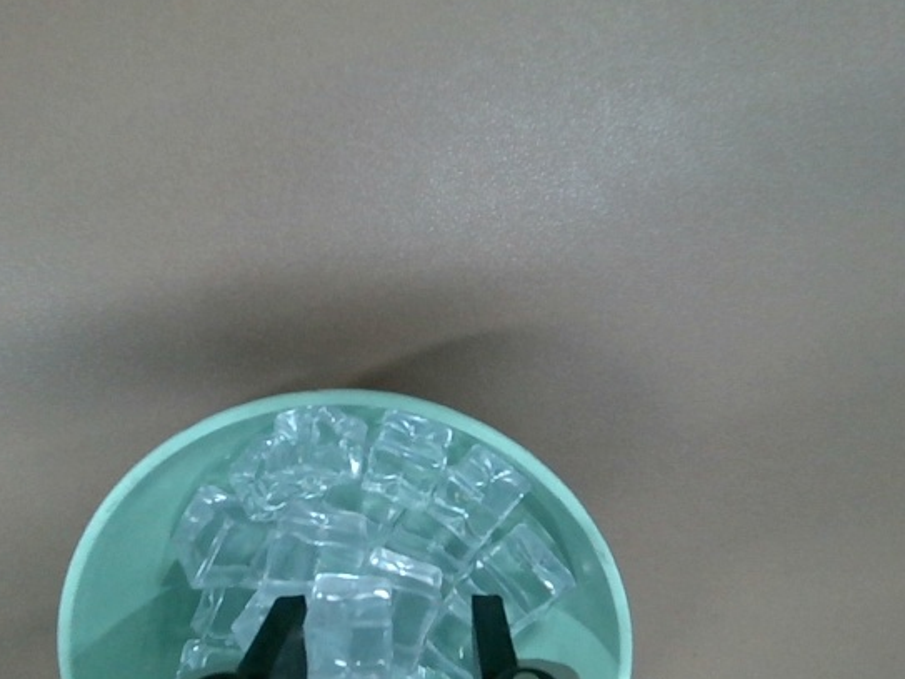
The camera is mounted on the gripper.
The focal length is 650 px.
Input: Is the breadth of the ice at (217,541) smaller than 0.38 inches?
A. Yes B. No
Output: B
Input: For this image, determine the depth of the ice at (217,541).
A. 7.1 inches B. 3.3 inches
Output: A
